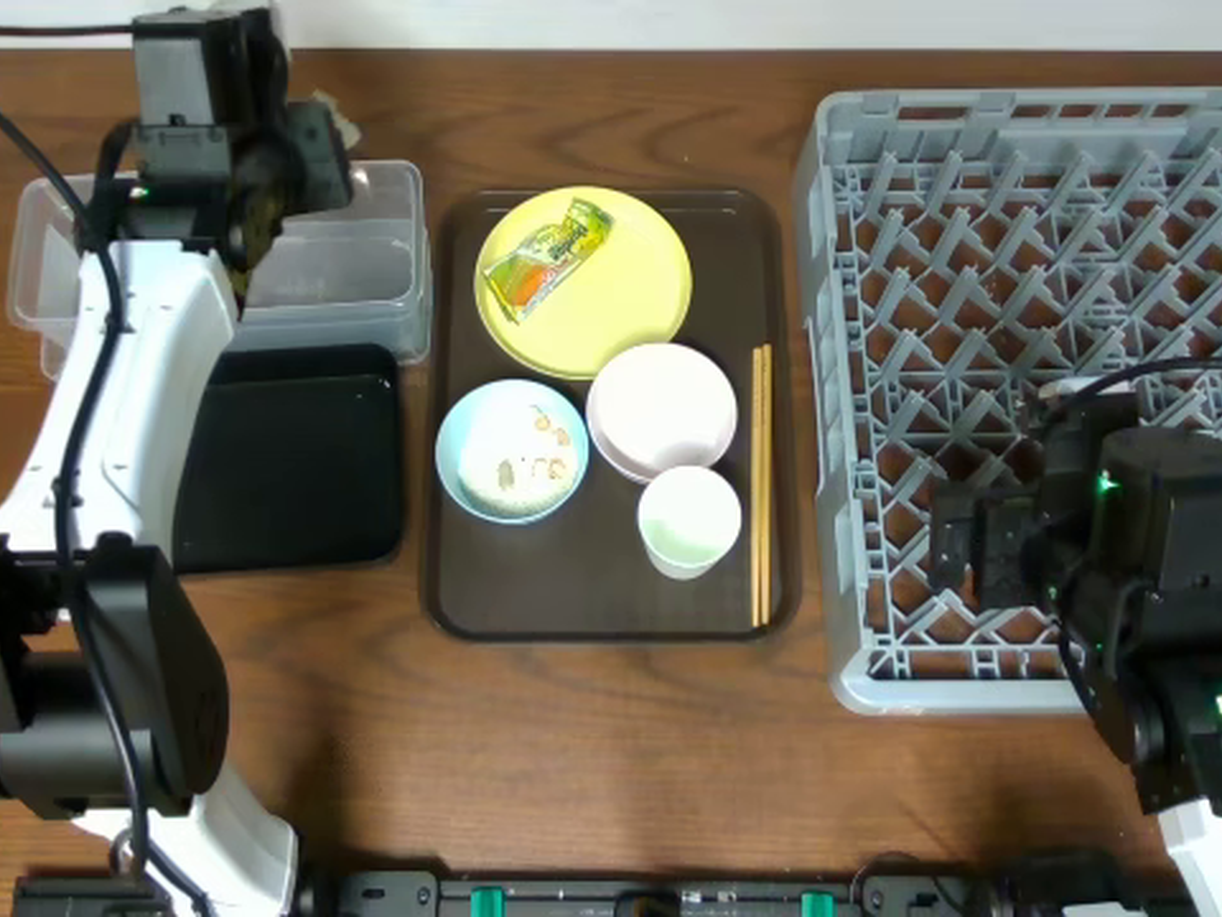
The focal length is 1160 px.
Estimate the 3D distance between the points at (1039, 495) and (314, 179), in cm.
47.8
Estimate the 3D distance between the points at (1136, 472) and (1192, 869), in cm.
17.2
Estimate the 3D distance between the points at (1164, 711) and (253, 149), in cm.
55.7
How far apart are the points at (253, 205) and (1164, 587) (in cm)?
48.0
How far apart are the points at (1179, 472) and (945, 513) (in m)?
0.161
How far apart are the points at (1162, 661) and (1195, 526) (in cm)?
6.1
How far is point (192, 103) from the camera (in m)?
0.602
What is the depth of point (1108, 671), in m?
0.525
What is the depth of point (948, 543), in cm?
67.4
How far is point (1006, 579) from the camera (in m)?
0.661
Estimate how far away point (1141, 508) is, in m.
0.530
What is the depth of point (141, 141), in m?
0.612
